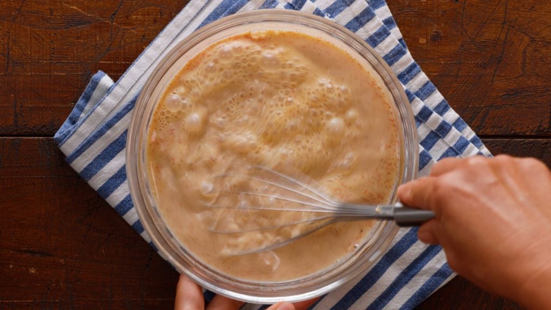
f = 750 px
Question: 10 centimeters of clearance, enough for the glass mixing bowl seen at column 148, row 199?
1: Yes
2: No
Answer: 2: No

